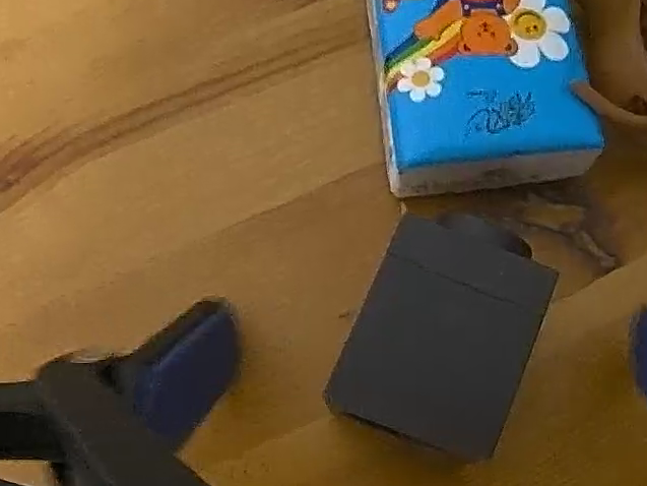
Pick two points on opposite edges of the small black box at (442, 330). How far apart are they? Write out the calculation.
Actual size ≈ 3.3 cm
Endpoints: (365, 300), (527, 364)
Size in pixels = √((527 - 365)² + (364 - 300)²) = 174 px
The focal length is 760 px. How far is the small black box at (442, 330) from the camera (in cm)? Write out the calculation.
Depth = focal length · actual size / size in pixels = 760 · 3.3 / 174 = 14.4 cm
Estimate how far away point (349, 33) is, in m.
0.203
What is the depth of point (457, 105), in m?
0.170
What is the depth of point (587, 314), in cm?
17.5
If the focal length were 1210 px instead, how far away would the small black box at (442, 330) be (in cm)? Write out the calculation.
Depth = focal length · actual size / size in pixels = 1210 · 3.3 / 174 = 22.9 cm
